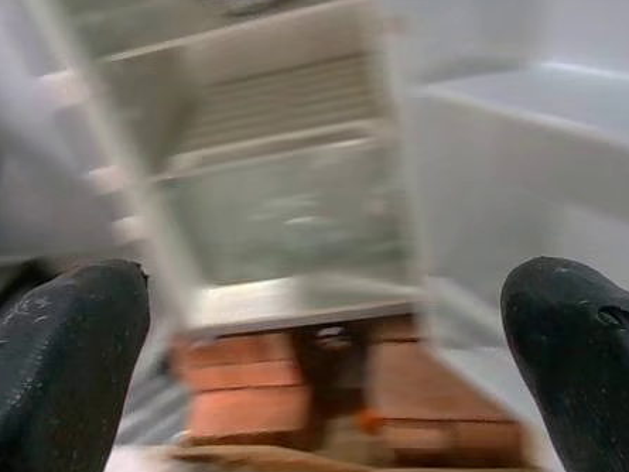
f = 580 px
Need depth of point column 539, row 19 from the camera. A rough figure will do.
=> 454 millimetres
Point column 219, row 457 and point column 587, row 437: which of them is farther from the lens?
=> Point column 219, row 457
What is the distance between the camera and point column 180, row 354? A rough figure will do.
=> 996 millimetres
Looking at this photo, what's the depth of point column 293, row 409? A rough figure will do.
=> 947 millimetres
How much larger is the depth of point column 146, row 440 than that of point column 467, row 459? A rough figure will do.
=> 211 millimetres
